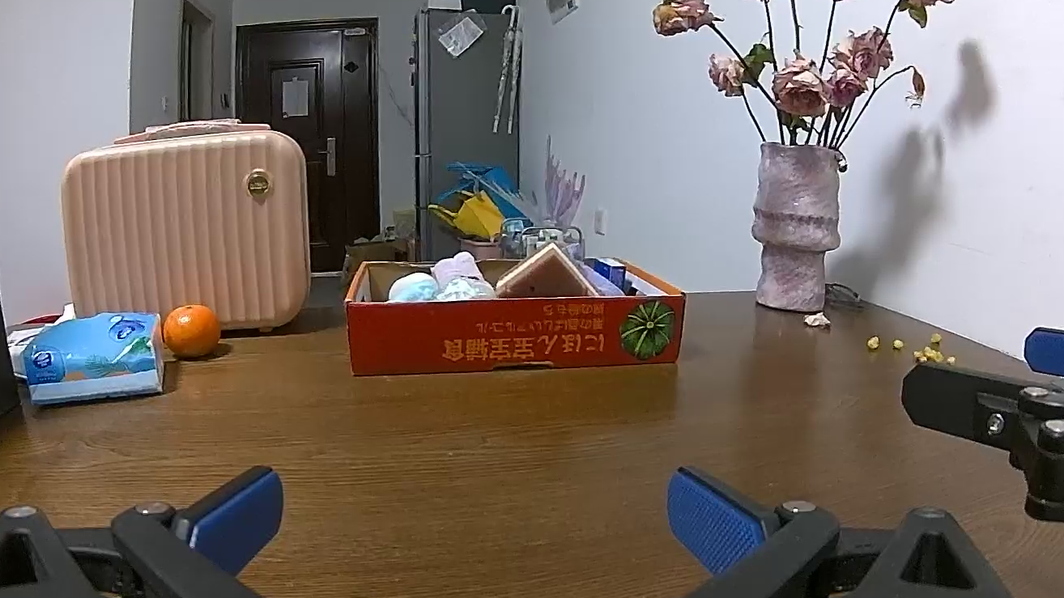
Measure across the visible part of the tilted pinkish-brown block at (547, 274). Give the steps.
Physical span ≈ 4.7 cm
Edge pixels: (547, 246), (547, 297)
Span in the image = 297 - 246 = 51 px
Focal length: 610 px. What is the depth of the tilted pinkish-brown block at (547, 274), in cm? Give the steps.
Distance = focal length · physical span / span in the image = 610 · 4.7 / 51 = 56.2 cm
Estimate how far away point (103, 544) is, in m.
0.081
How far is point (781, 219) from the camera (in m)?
0.764
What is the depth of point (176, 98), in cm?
311.7
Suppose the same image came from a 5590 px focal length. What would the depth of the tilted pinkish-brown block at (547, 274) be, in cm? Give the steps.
Distance = focal length · physical span / span in the image = 5590 · 4.7 / 51 = 515.2 cm
